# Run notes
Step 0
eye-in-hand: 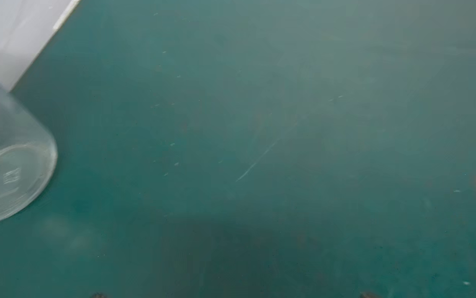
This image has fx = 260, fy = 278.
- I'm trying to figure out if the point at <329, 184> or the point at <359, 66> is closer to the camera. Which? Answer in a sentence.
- The point at <329, 184> is the nearer one.
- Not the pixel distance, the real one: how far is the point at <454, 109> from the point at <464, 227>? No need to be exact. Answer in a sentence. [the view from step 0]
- I'd say 4 inches.
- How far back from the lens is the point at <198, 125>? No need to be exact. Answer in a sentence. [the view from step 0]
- It's about 8 inches away.
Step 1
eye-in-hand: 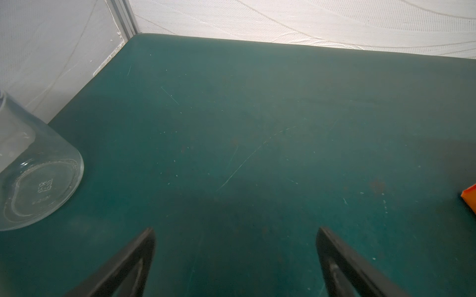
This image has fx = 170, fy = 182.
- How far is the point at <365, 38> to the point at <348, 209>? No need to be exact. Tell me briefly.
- approx 13 inches
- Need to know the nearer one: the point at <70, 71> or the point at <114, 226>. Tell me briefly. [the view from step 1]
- Looks like the point at <114, 226>.
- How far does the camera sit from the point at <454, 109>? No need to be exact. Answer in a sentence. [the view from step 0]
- The depth is 8 inches.
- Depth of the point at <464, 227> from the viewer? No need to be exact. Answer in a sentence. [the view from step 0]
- The point at <464, 227> sits about 6 inches away.
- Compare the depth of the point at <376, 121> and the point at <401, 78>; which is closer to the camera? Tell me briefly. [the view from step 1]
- Looks like the point at <376, 121>.
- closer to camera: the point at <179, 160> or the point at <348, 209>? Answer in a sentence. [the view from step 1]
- The point at <348, 209> is nearer the lens.
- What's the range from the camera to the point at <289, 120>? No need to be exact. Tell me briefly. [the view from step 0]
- Roughly 8 inches.
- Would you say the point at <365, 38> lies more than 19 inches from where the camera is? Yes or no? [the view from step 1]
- no
